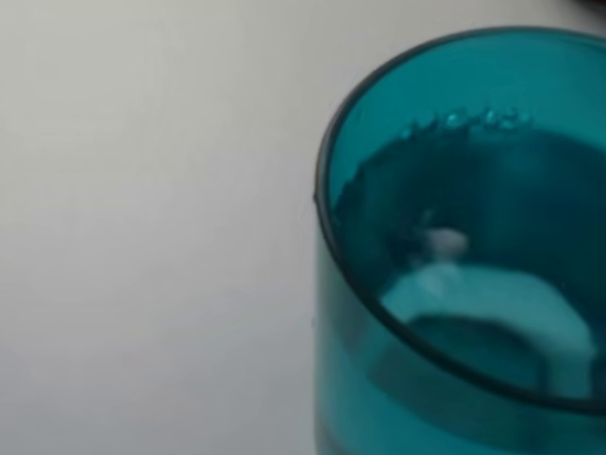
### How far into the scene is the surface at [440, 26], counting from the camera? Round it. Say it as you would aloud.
Twenty-nine centimetres.

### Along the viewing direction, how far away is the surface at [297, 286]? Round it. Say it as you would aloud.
Twenty-three centimetres.

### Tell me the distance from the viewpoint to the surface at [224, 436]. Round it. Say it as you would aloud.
Twenty centimetres.

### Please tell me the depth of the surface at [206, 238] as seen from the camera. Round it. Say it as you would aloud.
Twenty-four centimetres.

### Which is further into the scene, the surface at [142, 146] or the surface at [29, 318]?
The surface at [142, 146].

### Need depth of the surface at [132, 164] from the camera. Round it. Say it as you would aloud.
Twenty-five centimetres.

